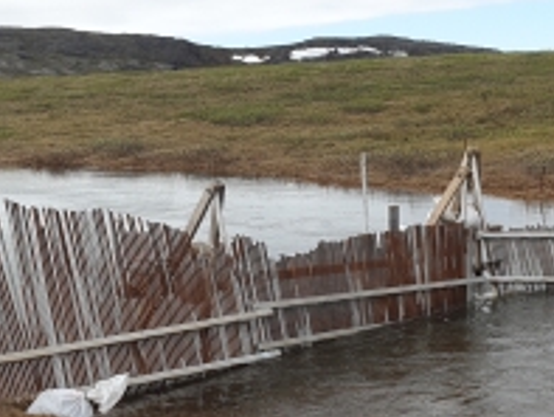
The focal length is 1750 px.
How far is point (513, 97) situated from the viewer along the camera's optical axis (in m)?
52.1

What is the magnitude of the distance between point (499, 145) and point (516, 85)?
14.4 m

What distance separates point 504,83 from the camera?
56955mm

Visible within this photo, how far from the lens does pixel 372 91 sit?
57.8m

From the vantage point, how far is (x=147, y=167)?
44756 mm

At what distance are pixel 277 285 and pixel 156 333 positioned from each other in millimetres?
2053

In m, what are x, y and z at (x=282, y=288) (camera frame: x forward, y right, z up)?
(16.19, 0.04, -0.74)

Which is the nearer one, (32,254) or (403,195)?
(32,254)

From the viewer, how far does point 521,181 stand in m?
35.9

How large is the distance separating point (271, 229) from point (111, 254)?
1432 centimetres

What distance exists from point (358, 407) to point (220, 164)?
98.8ft

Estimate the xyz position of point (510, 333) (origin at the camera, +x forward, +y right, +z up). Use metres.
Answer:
(17.24, 2.25, -1.22)

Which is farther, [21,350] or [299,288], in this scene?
[299,288]

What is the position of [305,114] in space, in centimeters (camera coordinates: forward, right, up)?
(5302, 80, 283)

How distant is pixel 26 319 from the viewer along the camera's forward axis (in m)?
13.4

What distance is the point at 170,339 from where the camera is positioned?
48.0 feet

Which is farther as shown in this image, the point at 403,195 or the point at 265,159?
the point at 265,159

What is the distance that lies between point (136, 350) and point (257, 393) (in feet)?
3.52

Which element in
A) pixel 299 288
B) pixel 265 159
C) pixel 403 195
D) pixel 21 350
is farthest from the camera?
pixel 265 159

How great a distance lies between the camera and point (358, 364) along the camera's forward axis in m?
15.7

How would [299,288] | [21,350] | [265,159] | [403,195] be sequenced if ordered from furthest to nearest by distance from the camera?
[265,159] → [403,195] → [299,288] → [21,350]

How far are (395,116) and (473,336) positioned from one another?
33713mm

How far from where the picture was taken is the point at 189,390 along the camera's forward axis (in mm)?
14486
